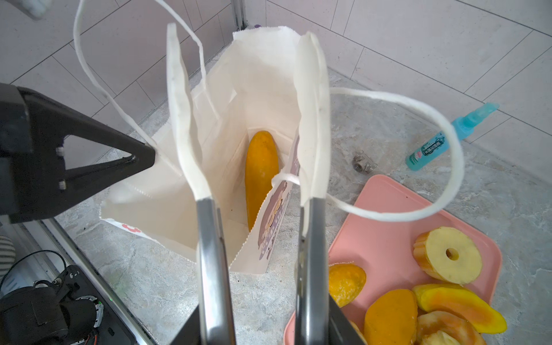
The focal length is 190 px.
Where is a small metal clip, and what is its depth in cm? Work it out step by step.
Pixel: (362, 163)
Edge pixels: (354, 155), (371, 172)
Apparent size = sqrt((371 - 354)**2 + (172 - 155)**2) = 24 px
True size ~ 5.1 cm
Depth = focal length * true size / apparent size = 190 * 5.1 / 24 = 40.4 cm
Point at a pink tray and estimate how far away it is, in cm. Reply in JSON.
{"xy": [384, 246], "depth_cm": 38.5}
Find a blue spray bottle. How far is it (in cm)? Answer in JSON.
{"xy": [433, 145], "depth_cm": 37.2}
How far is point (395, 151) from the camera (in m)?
0.456
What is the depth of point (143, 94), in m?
0.531
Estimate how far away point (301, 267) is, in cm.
7.1
